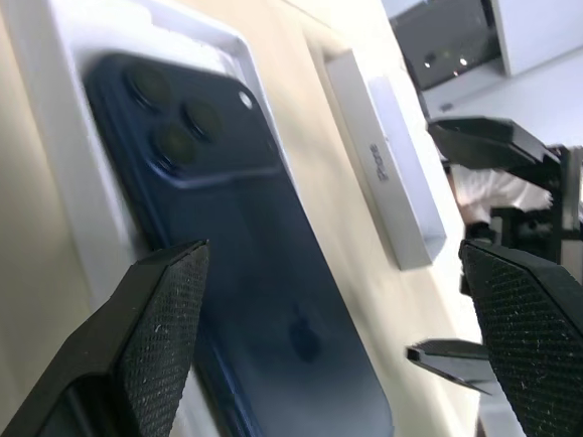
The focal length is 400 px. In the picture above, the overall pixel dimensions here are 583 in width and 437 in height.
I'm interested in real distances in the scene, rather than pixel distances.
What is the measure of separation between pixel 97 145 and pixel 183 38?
0.273ft

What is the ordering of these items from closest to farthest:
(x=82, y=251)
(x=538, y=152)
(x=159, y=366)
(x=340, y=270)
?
1. (x=159, y=366)
2. (x=82, y=251)
3. (x=538, y=152)
4. (x=340, y=270)

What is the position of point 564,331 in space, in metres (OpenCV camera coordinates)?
(0.044, 0.018, 0.063)

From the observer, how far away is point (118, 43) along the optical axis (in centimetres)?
13.6

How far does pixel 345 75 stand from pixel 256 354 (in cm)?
26.6

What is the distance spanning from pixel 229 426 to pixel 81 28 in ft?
0.413

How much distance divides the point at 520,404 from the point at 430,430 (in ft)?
0.770

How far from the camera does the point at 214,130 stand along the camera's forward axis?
0.140 meters

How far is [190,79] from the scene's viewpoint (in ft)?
0.460

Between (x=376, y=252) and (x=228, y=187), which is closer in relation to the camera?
(x=228, y=187)

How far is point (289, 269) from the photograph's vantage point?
6.07 inches

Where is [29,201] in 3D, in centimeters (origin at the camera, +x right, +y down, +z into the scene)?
(-6.7, -0.4, 10.1)

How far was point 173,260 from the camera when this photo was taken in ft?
0.264

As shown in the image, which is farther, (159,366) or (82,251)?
(82,251)

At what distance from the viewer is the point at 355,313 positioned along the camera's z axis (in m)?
0.238

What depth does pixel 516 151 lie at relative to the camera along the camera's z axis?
157 mm

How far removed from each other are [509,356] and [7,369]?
0.106 metres

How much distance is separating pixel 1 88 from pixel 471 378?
0.576 feet

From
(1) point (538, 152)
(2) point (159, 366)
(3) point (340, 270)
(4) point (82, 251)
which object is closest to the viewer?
(2) point (159, 366)

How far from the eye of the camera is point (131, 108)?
11.2cm

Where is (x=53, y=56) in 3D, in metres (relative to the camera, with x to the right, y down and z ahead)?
(-0.064, -0.044, 0.107)

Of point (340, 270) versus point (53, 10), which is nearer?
point (53, 10)

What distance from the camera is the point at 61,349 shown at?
0.061 meters
